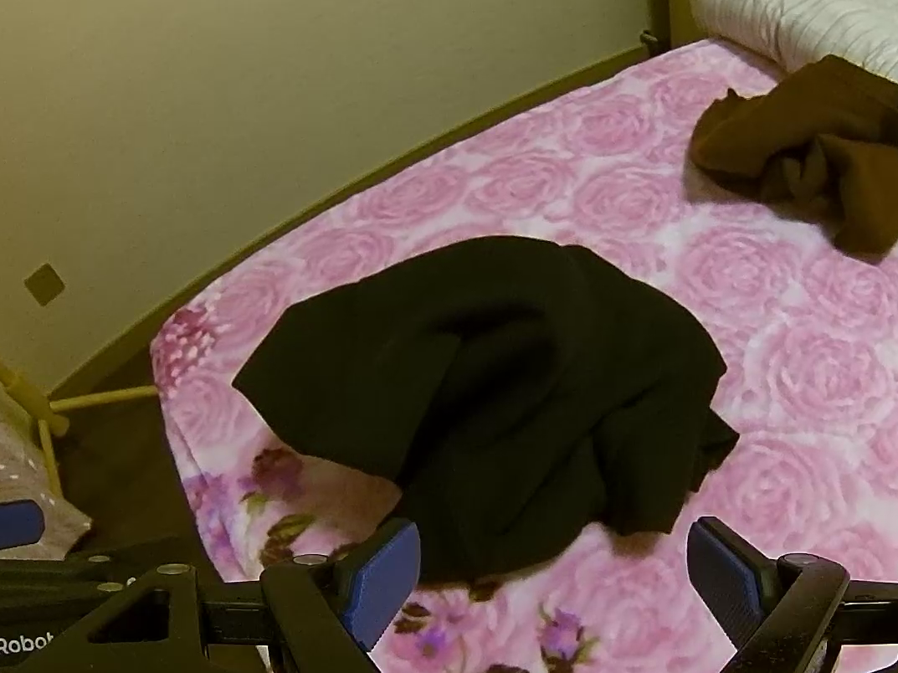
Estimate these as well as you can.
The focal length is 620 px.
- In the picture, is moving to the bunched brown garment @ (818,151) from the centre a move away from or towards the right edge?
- towards
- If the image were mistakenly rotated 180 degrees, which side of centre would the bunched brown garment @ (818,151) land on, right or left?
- left
